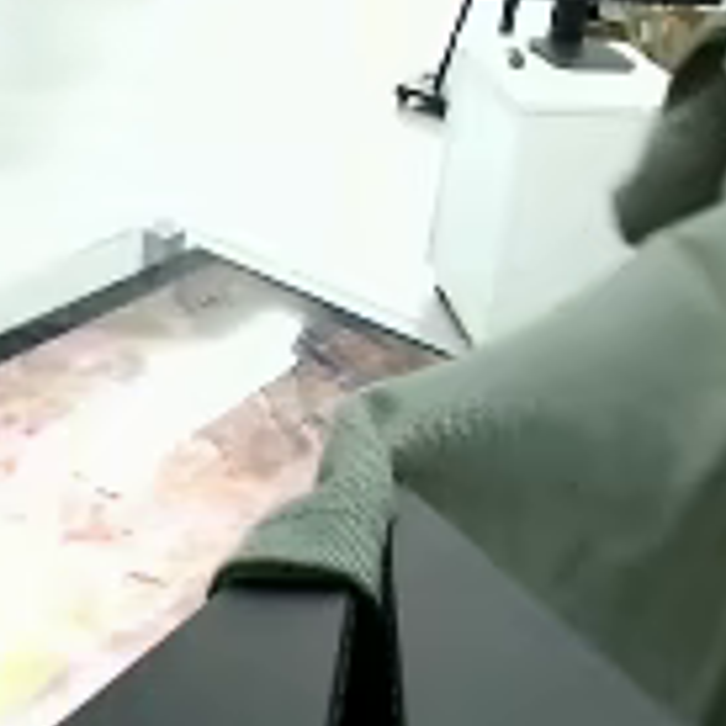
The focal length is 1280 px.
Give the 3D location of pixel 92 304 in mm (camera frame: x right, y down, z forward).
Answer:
(-297, -64, 1401)

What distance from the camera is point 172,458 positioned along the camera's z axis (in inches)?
46.44

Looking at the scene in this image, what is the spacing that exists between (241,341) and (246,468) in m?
0.226

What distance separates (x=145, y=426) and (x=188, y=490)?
104mm

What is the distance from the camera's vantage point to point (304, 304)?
1.462 m

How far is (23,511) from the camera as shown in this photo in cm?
108.8

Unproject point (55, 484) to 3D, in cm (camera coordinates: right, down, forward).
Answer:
(-27.0, 10.7, 112.5)

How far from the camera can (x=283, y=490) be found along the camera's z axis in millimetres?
1161

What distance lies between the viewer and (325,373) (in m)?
1.337

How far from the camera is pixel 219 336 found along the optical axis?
1376 mm

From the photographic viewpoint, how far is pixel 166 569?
104.9 cm

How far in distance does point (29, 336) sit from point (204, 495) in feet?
1.045

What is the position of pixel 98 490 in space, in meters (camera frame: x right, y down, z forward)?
(-0.233, 0.112, 1.124)

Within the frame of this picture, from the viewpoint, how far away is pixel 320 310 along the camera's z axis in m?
1.459

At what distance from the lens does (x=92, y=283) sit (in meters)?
1.436
